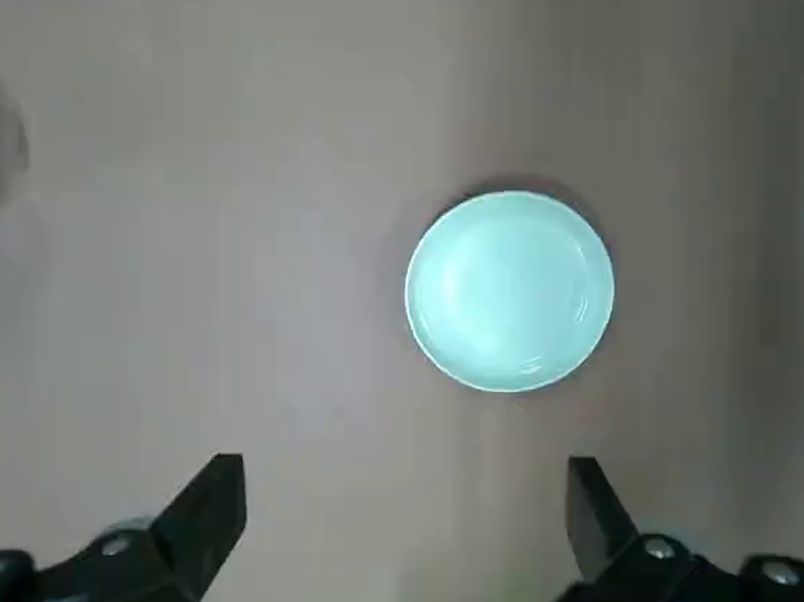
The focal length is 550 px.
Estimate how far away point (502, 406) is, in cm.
57.8
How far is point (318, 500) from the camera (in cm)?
60.4
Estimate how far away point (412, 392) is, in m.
0.574
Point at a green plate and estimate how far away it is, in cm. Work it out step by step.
Location: (510, 274)
Edges: (405, 292), (612, 292)
Span in the image = 612 − 405 = 207 px
True span ≈ 19.9 cm
Distance = focal length × true span ÷ span in the image = 550 × 19.9 ÷ 207 = 52.9 cm
